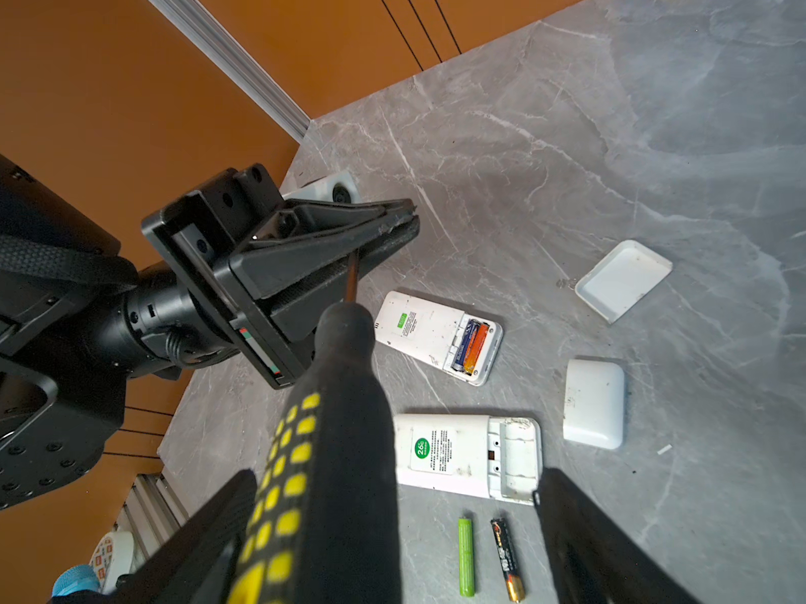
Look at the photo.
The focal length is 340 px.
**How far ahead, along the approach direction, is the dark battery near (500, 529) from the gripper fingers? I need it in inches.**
3.1 inches.

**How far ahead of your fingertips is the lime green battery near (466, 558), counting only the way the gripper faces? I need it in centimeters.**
7.4 centimeters.

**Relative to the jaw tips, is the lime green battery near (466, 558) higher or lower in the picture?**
Lower.

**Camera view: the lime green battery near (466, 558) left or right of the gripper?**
Right.

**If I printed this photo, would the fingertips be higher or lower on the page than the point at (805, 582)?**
Higher.

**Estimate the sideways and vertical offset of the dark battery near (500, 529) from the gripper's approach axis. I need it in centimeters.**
7.4 centimeters to the right and 15.6 centimeters down.

